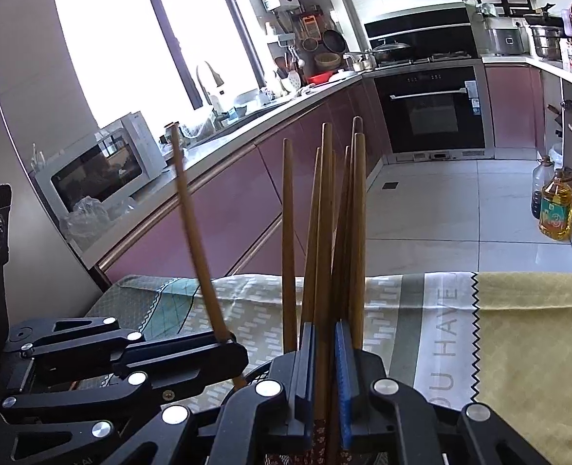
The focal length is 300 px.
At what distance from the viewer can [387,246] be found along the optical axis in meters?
1.49

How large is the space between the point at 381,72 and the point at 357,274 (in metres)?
2.22

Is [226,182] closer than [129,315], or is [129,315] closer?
[129,315]

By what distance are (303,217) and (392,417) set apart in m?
1.31

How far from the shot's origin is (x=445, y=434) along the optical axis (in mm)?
56

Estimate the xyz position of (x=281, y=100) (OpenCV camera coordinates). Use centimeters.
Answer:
(-4.7, -87.3, 184.9)

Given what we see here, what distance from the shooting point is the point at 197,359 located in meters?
0.11

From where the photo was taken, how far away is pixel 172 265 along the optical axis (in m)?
0.81

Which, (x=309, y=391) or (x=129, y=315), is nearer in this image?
(x=309, y=391)

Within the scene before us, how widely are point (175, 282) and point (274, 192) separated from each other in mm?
790

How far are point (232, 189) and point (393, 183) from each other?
54.52 inches

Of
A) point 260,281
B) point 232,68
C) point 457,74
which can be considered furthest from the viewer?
point 232,68

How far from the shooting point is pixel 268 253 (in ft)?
3.77

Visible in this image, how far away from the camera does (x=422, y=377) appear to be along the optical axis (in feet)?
0.64

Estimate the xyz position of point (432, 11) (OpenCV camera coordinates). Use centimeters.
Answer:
(106.6, -179.8, 167.7)

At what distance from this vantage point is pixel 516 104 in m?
1.46

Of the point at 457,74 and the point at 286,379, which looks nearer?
the point at 286,379

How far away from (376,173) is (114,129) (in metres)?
1.86

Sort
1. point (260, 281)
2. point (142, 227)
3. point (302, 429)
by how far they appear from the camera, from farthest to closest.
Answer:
point (142, 227) > point (260, 281) > point (302, 429)

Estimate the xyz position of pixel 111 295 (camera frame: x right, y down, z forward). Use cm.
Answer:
(-34.8, 11.4, 51.1)

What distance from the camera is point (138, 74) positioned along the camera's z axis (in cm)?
133.2

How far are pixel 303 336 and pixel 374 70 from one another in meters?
2.30

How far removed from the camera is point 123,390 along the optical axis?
0.08 metres
